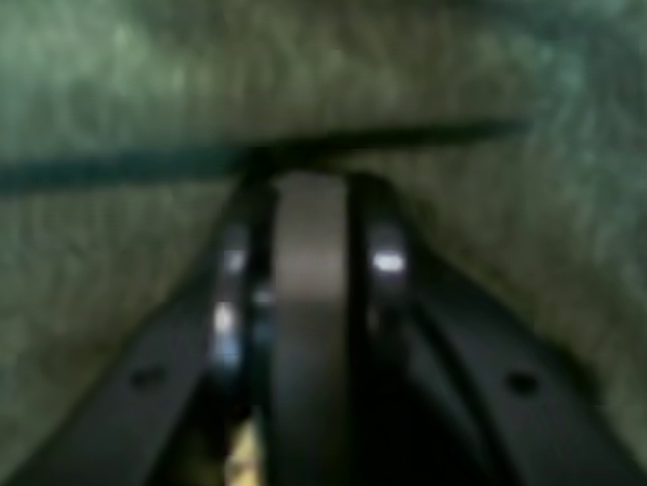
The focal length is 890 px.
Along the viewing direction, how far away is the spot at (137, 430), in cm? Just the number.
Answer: 7.6
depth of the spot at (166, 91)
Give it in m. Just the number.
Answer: 0.113
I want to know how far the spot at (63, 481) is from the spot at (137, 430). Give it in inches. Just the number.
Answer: 0.3
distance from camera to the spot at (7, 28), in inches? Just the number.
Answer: 4.5
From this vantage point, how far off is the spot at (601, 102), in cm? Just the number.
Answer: 11.0
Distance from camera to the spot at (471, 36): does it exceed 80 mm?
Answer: Yes.
